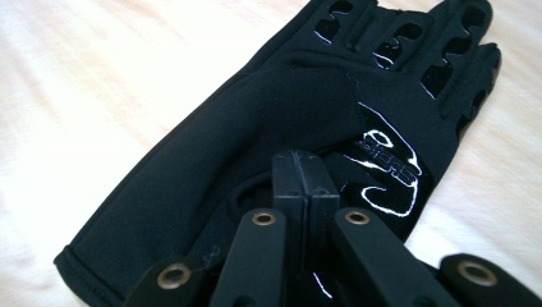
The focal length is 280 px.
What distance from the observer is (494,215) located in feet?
0.385

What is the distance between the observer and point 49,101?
13.6 cm

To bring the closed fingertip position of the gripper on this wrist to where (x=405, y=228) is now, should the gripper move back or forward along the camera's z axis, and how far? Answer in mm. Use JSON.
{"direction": "back", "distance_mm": 19}

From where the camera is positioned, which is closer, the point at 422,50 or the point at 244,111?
the point at 244,111

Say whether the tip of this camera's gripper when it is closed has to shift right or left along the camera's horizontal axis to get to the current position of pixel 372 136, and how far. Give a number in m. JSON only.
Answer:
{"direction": "right", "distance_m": 0.032}

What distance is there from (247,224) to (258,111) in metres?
0.056

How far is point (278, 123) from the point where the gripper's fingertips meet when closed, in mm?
22

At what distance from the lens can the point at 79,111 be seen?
0.439 ft

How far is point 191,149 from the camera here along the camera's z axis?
0.336ft

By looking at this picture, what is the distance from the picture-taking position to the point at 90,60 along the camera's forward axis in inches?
5.75

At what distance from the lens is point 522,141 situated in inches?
5.17

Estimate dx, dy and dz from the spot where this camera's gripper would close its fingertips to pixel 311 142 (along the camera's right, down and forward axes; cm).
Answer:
(0.7, -1.3, -0.2)

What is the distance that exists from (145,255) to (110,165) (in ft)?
0.177

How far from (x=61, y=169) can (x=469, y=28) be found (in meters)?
0.213

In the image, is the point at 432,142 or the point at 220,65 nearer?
the point at 432,142

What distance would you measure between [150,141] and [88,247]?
0.176ft

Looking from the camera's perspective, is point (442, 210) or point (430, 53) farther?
point (430, 53)

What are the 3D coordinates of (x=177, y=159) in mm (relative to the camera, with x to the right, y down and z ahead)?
(-34, 2, 100)

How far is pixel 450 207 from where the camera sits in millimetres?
118

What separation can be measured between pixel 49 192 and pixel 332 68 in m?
0.139

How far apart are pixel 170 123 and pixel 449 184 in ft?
0.413

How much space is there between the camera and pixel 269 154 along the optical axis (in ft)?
0.359

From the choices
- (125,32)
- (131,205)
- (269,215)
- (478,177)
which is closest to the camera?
(269,215)

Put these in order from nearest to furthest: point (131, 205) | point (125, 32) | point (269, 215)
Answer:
1. point (269, 215)
2. point (131, 205)
3. point (125, 32)

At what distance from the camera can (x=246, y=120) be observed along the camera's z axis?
4.33 inches

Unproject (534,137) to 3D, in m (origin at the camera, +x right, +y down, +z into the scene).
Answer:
(0.127, -0.008, 0.132)

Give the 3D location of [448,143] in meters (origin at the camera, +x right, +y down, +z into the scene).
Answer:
(0.070, -0.004, 0.109)
